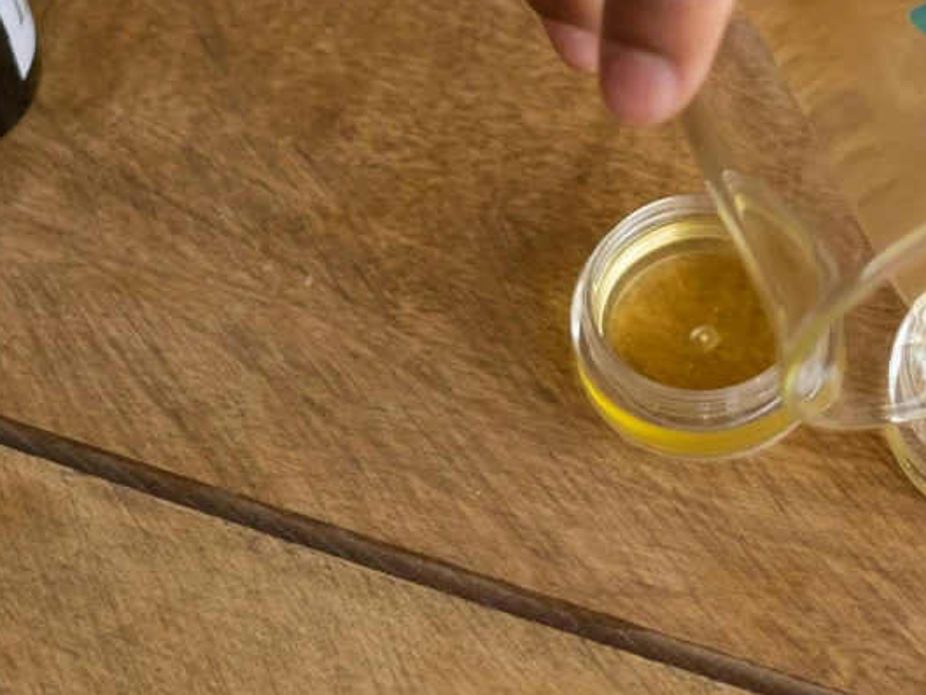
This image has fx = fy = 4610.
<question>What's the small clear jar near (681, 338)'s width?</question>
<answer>3.4 cm</answer>
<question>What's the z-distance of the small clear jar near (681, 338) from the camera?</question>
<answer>61.4 cm</answer>
